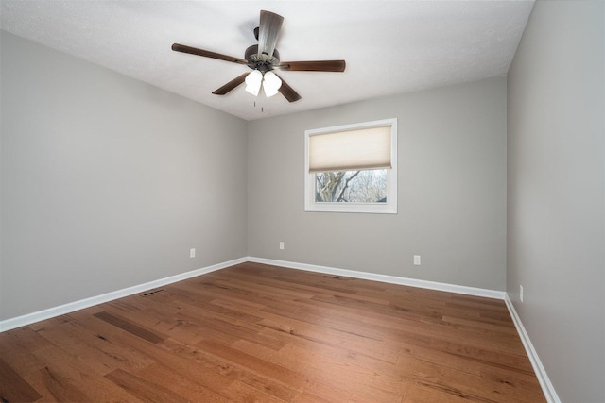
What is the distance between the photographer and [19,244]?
7.27ft

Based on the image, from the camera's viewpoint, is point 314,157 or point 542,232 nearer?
point 542,232

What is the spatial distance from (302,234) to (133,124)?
8.66 ft

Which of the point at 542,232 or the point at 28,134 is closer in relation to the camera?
the point at 542,232

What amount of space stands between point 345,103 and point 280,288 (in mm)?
2680

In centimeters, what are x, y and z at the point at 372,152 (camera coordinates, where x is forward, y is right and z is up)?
(360, 97, 68)

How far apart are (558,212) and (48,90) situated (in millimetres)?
3946

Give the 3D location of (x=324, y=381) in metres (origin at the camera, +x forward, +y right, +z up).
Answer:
(1.57, 0.13, -1.08)

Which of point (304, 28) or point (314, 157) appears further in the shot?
point (314, 157)

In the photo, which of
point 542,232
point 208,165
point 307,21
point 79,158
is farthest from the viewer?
point 208,165

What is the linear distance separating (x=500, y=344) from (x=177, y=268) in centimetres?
352

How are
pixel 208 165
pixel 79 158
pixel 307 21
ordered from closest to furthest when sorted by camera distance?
pixel 307 21 → pixel 79 158 → pixel 208 165

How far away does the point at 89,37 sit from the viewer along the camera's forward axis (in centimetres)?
225

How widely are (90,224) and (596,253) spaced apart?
367cm

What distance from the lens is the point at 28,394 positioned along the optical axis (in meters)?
1.45

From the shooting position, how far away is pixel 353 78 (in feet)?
9.79

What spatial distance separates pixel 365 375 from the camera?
1.63 metres

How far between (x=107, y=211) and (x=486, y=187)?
4155 millimetres

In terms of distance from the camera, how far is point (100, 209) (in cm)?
274

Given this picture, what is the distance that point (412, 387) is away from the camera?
1.52 metres

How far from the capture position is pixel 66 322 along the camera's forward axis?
2.30m

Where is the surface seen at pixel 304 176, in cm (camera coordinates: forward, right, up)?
(411, 4, 39)

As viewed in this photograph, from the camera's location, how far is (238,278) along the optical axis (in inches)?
142
